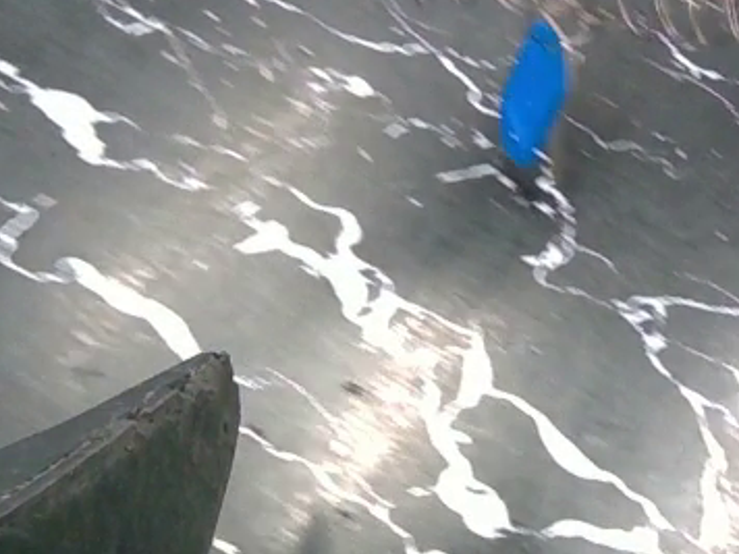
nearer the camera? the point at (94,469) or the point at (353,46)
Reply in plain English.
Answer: The nearer one is the point at (94,469).
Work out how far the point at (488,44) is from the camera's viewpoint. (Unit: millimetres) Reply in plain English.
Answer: That's 287 mm.
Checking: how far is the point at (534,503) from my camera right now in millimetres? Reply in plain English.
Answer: Close to 234 mm.
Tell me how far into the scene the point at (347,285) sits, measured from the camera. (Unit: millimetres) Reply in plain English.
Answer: The depth is 259 mm.
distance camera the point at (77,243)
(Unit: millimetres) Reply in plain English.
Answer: The camera is 267 mm from the point at (77,243).
